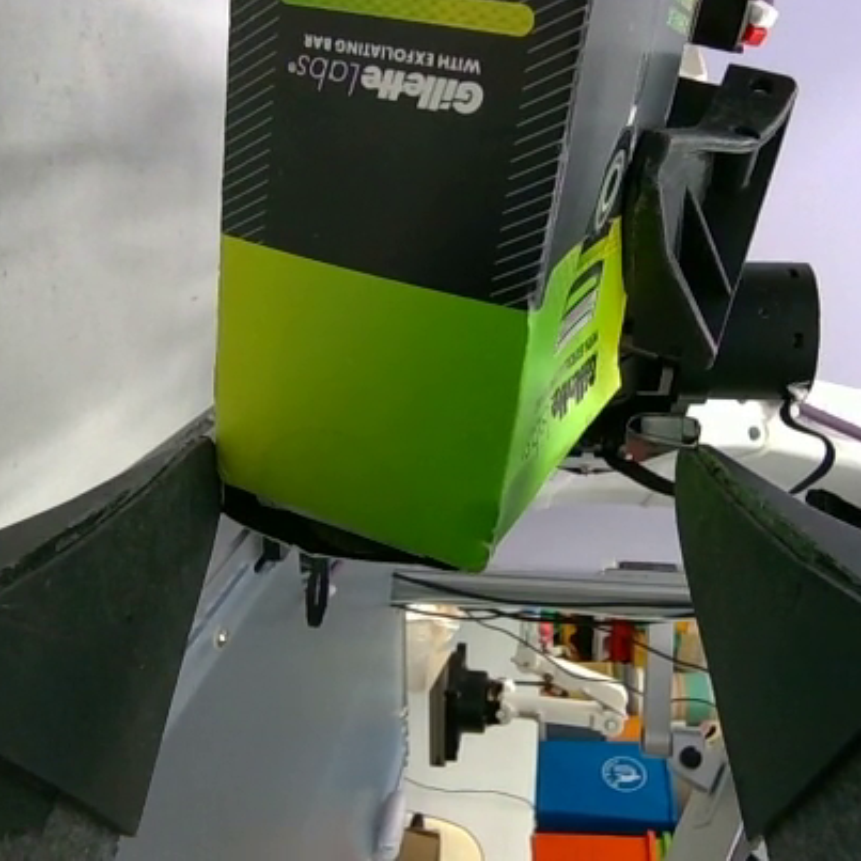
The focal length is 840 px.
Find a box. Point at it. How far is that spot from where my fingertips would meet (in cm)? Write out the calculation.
Where the fingertips would meet: at (452, 454), depth ≈ 14.9 cm
Box: at (597, 787), depth ≈ 293.5 cm
Ahead = object depth - fingertip depth = 293.5 - 14.9 = 278.6 cm
Right of the fingertips ≈ 41.5 cm
Down from the fingertips ≈ 149.3 cm
Straight-line distance = sqrt(ahead^2 + right^2 + down^2) = sqrt(278.6^2 + 41.5^2 + 149.3^2) = 318.8 cm
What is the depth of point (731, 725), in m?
0.119
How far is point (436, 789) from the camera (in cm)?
289.2
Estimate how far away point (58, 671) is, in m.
0.091
